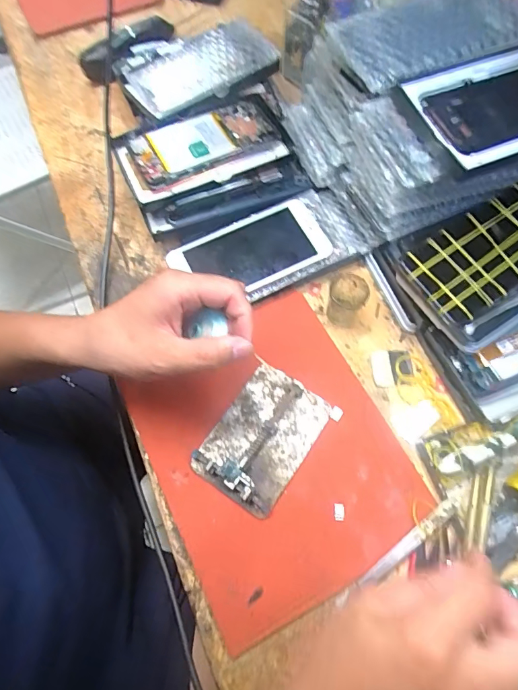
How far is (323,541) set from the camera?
1.127 ft

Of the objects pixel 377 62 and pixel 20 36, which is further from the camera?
pixel 20 36

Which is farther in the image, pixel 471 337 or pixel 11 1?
pixel 11 1

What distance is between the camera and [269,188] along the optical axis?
0.46 m

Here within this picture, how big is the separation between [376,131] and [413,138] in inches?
1.57

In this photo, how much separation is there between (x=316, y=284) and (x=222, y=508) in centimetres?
24.1

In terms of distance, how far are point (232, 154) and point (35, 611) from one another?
1.444 feet

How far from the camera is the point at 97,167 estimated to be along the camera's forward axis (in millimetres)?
495

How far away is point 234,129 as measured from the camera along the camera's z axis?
457 mm

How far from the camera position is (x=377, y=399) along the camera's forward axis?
39.8cm

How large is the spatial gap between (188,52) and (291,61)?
144 millimetres

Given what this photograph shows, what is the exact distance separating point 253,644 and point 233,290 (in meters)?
0.27

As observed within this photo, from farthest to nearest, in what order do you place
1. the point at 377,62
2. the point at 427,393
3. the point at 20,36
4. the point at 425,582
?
1. the point at 20,36
2. the point at 427,393
3. the point at 377,62
4. the point at 425,582

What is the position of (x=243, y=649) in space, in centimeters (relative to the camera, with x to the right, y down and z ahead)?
(-1.1, 23.2, 31.7)

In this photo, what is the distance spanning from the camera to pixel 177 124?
1.480ft

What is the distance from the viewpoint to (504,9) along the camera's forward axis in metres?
0.35

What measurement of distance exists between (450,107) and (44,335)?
0.36 meters

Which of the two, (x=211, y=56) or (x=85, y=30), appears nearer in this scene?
(x=211, y=56)

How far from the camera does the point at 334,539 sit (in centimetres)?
34.3

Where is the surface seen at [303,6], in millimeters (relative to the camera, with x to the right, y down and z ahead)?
(51, -393, 484)

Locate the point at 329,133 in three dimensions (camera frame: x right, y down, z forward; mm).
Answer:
(73, -217, 428)

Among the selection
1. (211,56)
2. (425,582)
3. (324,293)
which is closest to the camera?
(425,582)

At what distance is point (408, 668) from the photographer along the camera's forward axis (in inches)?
8.52
